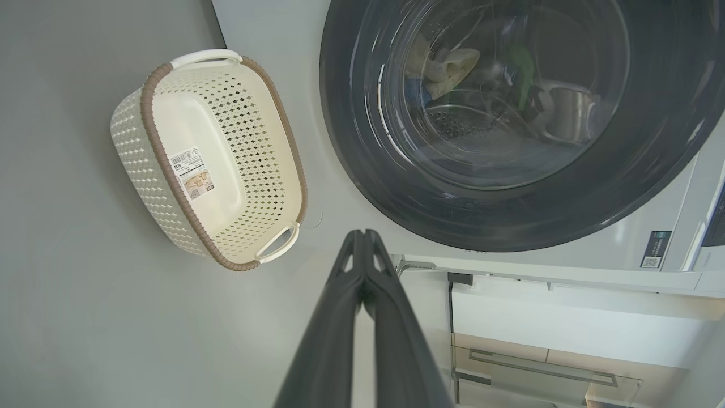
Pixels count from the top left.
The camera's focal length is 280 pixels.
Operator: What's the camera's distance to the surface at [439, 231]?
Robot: I'd estimate 44.5 centimeters.
